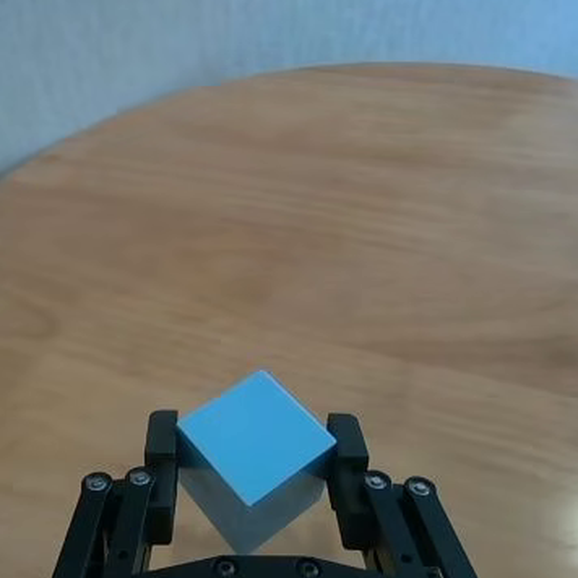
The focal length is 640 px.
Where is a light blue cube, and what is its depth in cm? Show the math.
Position in the image: (255, 450)
Opposite edges: (211, 401), (299, 514)
Apparent size = √((299 − 211)² + (514 − 401)²) = 143 px
True size ≈ 3.9 cm
Distance from the camera = focal length × true size ÷ apparent size = 640 × 3.9 ÷ 143 = 17.5 cm
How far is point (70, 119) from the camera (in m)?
0.45
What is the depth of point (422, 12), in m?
0.68
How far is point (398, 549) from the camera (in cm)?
12.5
